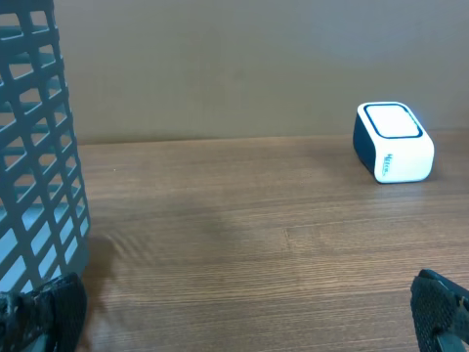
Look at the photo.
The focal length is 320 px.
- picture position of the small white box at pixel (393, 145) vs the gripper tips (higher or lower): higher
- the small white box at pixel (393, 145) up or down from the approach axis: down
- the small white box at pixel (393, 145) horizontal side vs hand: right
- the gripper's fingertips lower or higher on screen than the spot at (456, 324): higher
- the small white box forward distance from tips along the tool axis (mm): 354
